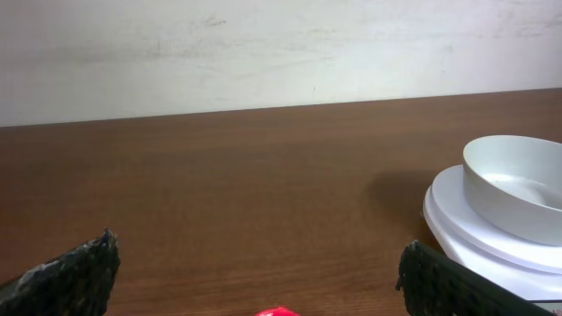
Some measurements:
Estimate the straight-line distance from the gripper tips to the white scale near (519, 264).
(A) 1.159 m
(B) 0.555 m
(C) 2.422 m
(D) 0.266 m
(D) 0.266 m
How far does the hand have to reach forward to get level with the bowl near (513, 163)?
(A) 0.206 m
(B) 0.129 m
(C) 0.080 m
(A) 0.206 m
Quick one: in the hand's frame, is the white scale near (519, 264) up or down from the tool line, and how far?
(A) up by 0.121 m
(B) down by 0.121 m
(B) down by 0.121 m
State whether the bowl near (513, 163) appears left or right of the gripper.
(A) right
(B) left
(A) right
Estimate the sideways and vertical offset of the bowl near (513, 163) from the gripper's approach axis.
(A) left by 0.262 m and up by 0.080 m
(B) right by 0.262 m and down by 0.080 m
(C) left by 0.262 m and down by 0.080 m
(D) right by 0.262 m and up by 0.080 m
(B) right by 0.262 m and down by 0.080 m
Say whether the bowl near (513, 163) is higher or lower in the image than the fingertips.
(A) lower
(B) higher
(B) higher
